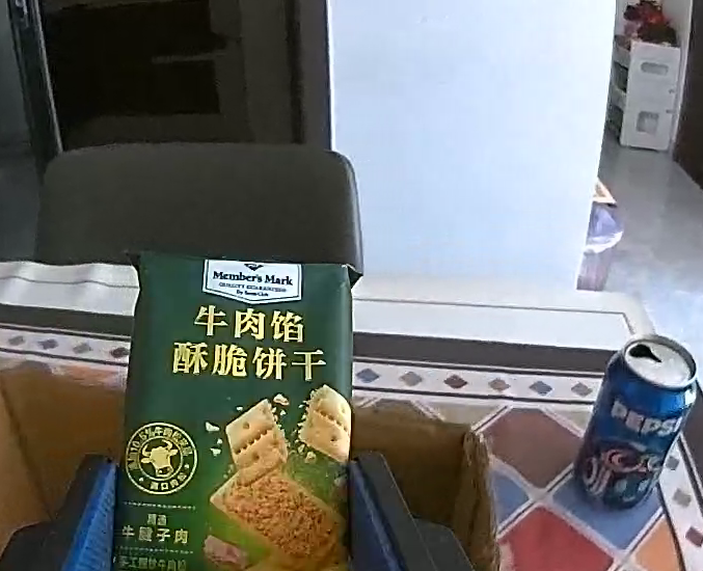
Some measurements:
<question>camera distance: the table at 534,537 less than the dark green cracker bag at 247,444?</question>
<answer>No.</answer>
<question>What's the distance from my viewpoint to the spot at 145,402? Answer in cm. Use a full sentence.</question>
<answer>The spot at 145,402 sits 11.1 cm from the camera.</answer>
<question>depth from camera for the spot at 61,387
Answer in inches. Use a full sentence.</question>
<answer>Looking through the camera, the spot at 61,387 is about 10.6 in away.</answer>
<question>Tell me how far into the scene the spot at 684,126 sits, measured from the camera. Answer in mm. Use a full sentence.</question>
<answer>The spot at 684,126 appears at a camera distance of 2999 mm.</answer>
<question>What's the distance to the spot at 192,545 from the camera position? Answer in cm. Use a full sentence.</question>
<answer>The camera sees the spot at 192,545 at a depth of 10.2 cm.</answer>
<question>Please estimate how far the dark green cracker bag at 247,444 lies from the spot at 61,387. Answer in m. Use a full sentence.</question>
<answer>Going straight from the dark green cracker bag at 247,444 to the spot at 61,387 covers 0.195 m.</answer>
